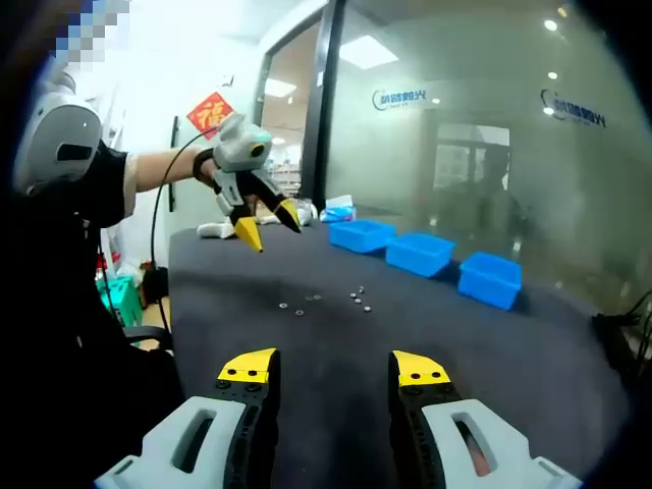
What is the distance between the spot at x=184, y=389 and the red diamond wall decoration seen at x=209, y=113, measured point to point? [meters] No need to be exact. Just the number.

1.90

Please tell me the depth of the spot at x=415, y=338 as seen from the camera. [meters] No need to be exact. Just the number.

0.22

Is the red diamond wall decoration seen at x=209, y=113 at less than 0.81 m from the camera?

no

What's the 3D distance the spot at x=221, y=182 to the spot at x=426, y=180? [meters] No need to be exact. Just the number.

0.61

Which is nearest the camera out of the spot at x=376, y=360 and the spot at x=434, y=103?

spot at x=376, y=360

The spot at x=285, y=383 closer than the spot at x=426, y=180?

yes

